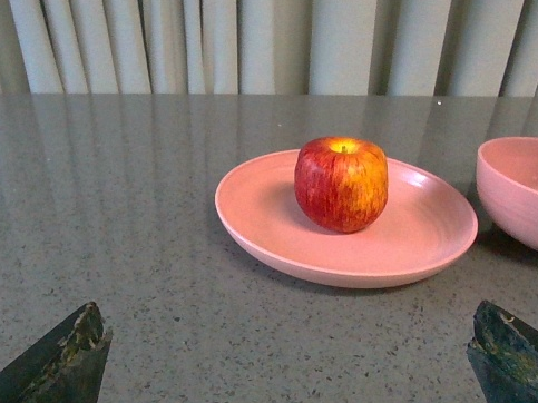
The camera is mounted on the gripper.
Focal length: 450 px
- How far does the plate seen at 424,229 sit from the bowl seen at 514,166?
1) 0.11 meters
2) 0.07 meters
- 1) 0.11 meters
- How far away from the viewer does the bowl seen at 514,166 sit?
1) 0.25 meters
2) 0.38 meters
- 2) 0.38 meters
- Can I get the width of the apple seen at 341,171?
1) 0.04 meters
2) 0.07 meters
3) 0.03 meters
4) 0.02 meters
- 2) 0.07 meters
